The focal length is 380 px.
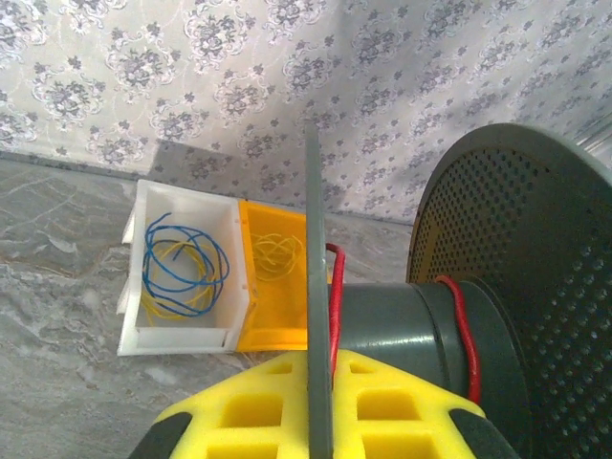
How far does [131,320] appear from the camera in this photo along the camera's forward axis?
13.91 inches

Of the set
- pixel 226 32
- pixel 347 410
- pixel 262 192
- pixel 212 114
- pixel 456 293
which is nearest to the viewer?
pixel 347 410

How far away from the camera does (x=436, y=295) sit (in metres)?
0.13

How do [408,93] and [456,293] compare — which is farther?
[408,93]

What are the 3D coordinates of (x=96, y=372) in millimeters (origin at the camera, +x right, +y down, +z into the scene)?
(-210, 139, 363)

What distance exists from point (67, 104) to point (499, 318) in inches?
18.38

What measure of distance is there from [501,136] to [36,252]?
448 mm

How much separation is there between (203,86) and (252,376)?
0.42 meters

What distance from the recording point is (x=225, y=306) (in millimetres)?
434

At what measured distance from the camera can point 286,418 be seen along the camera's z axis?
0.205 ft

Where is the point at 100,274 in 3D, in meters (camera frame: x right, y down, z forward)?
(-0.234, 0.050, 0.416)

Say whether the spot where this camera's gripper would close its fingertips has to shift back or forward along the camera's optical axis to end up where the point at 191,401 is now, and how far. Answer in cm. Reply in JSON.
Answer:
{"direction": "back", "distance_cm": 2.5}

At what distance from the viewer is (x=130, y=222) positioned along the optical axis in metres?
0.43

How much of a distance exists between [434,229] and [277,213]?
35.8cm

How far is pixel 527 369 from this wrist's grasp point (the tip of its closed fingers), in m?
0.06

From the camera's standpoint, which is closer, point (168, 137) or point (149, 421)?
point (149, 421)

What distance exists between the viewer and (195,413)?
0.06 metres

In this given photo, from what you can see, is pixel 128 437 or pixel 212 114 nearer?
pixel 128 437

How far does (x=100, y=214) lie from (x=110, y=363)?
182 mm

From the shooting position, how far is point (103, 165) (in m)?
0.49

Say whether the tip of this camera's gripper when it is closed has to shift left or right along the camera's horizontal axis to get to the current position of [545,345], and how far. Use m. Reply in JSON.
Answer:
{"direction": "right", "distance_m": 0.062}

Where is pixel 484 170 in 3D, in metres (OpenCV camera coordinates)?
(0.060, -0.020, 0.128)

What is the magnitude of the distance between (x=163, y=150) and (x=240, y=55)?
0.555ft

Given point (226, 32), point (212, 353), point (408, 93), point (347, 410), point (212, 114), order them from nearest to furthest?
point (347, 410), point (226, 32), point (212, 353), point (212, 114), point (408, 93)

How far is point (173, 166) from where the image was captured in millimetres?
528

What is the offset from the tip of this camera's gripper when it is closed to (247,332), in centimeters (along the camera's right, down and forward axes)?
(-7.2, 7.9, 32.7)

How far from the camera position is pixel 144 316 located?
406 mm
